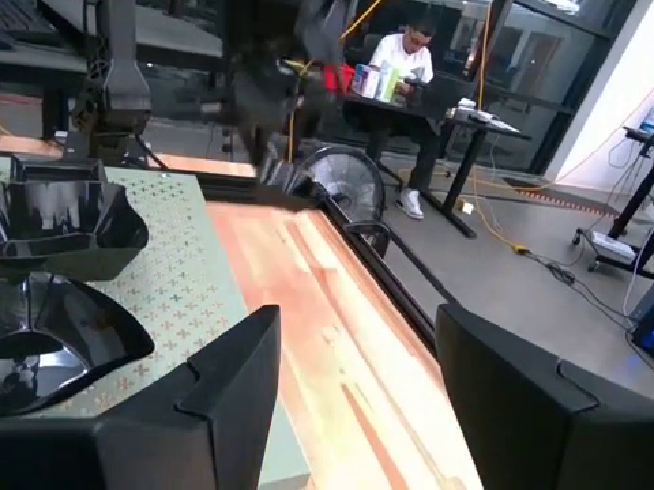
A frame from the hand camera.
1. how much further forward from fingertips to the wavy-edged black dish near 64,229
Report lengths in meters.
0.177
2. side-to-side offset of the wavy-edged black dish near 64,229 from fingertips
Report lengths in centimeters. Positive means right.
-18.1
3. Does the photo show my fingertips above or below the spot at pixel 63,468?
above
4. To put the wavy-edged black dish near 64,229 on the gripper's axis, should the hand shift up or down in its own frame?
down
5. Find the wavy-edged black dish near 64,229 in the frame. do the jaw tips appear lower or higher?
lower
